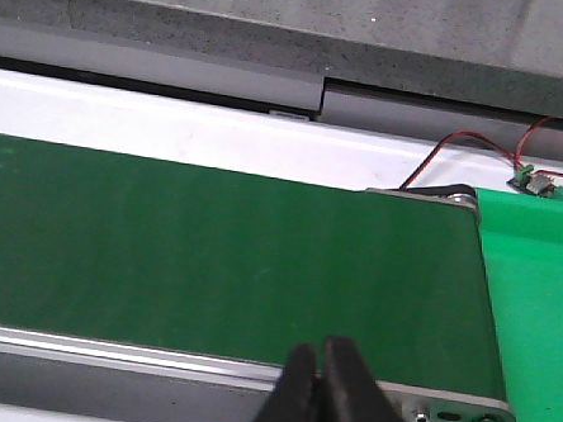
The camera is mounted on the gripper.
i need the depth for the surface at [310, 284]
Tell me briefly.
Roughly 35.1 cm.

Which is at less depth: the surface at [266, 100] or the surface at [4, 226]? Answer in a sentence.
The surface at [4, 226] is in front.

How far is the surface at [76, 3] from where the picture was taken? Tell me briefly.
Looks like 53.9 cm.

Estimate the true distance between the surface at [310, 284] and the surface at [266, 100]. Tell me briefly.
roughly 28.5 cm

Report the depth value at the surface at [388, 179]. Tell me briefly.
Maybe 53.8 cm.

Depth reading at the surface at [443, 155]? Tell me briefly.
Roughly 57.3 cm from the viewpoint.

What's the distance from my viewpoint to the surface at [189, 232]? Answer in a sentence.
I'd estimate 37.2 cm.

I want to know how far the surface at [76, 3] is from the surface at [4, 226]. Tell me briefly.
Around 25.6 cm, point to point.

